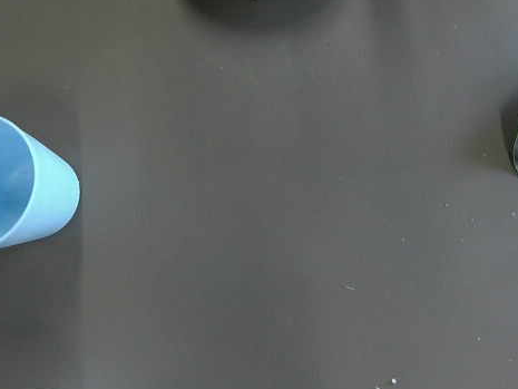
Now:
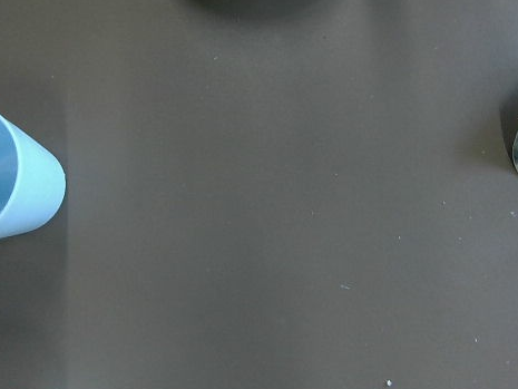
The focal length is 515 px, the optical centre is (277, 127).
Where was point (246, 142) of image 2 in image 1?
[253, 148]
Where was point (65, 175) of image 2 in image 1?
[79, 182]
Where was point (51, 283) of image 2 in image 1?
[67, 287]
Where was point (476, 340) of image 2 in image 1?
[479, 339]
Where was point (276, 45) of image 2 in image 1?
[281, 53]
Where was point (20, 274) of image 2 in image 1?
[38, 278]
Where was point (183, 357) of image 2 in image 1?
[194, 357]
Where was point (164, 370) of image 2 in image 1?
[176, 370]
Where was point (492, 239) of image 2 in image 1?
[495, 239]
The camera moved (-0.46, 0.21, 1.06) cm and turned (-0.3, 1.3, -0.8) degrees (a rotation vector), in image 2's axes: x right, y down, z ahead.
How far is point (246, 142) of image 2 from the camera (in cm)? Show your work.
In image 1: (253, 148)
Lens distortion: small
Corrected for the turn = (253, 148) rotated by (0.3, -1.3, 0.8) degrees = (241, 145)
Shift in x = 241 − 246 = -5 px, too small to triangulate
Estimated depth ≈ 34.5 cm
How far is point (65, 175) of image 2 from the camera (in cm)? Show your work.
In image 1: (79, 182)
Lens distortion: small
Corrected for the turn = (79, 182) rotated by (0.3, -1.3, 0.8) degrees = (65, 177)
Shift in y = 177 − 175 = 2 px, too small to triangulate
Estimated depth ≈ 34.2 cm
